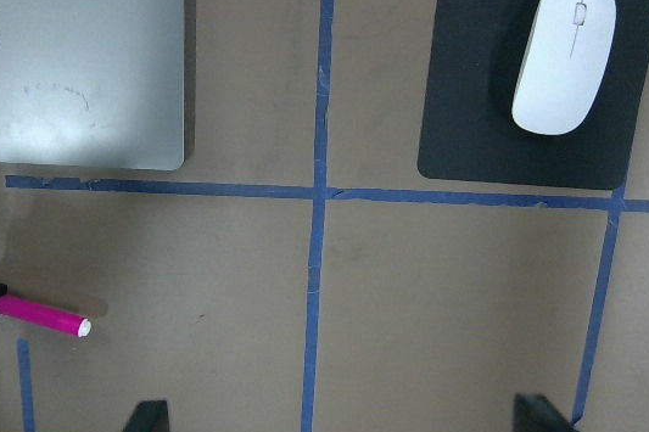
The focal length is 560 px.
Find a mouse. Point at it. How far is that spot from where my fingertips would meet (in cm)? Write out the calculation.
Where the fingertips would meet: pixel (338, 414), depth ≈ 16.0 cm
Mouse: pixel (563, 54), depth ≈ 40.2 cm
Ahead = object depth − fingertip depth = 40.2 − 16.0 = 24.2 cm
Right of the fingertips ≈ 17.7 cm
Down from the fingertips ≈ -16.7 cm
Straight-line distance = √(ahead² + right² + down²) = √(24.2² + 17.7² + (-16.7)²) = 34.3 cm
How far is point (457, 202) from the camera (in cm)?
45.1
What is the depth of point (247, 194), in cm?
45.0
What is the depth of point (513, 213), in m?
0.45
